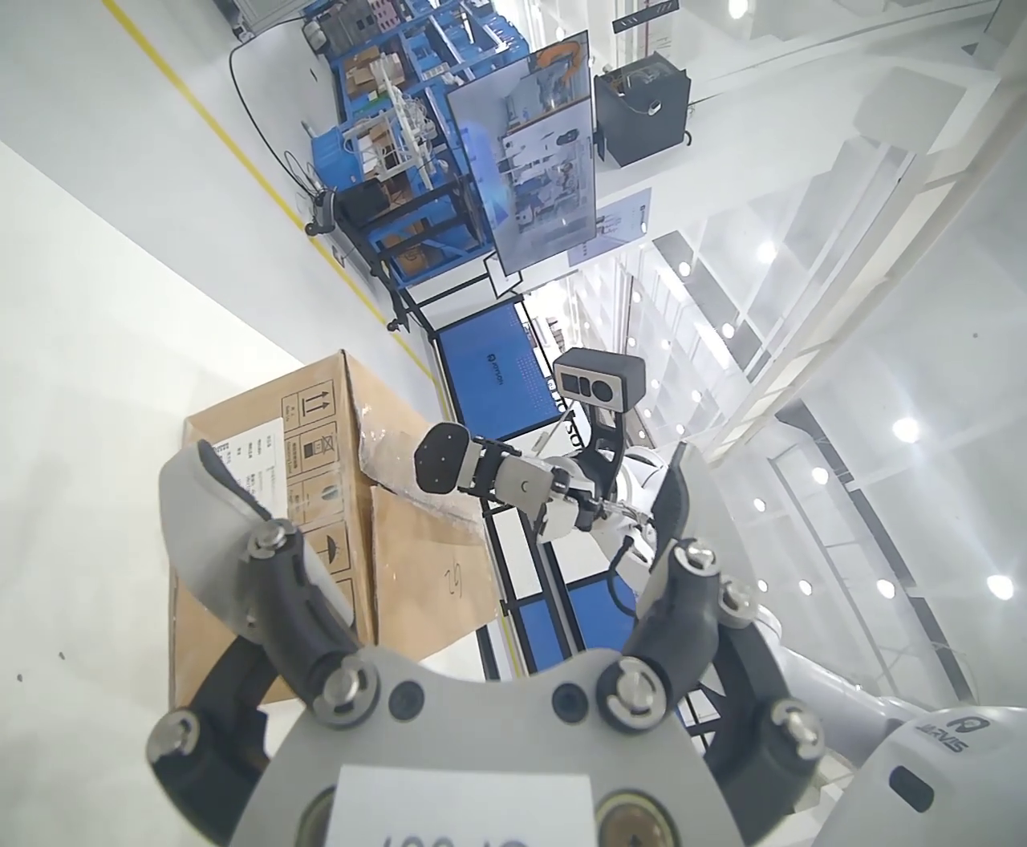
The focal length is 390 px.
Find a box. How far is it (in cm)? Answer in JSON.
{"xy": [347, 516], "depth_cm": 25.5}
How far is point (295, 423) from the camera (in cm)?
29.0
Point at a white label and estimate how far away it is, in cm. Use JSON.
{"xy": [383, 807], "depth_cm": 4.5}
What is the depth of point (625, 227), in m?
3.626
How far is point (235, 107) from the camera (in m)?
1.861
